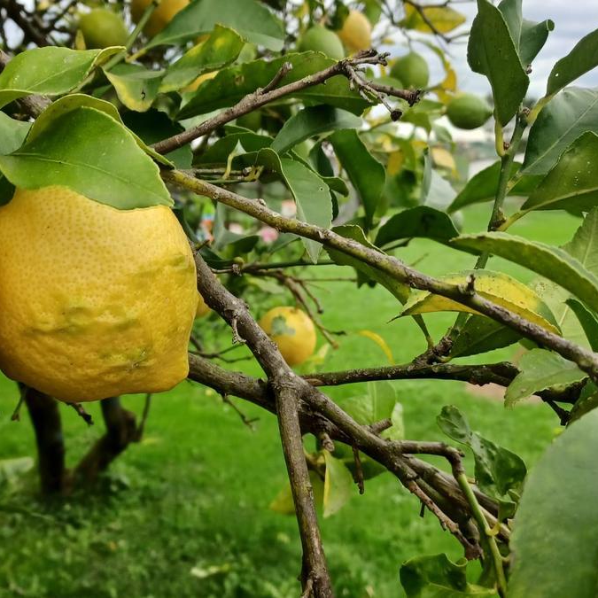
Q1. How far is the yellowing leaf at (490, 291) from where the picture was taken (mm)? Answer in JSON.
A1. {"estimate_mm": 399}

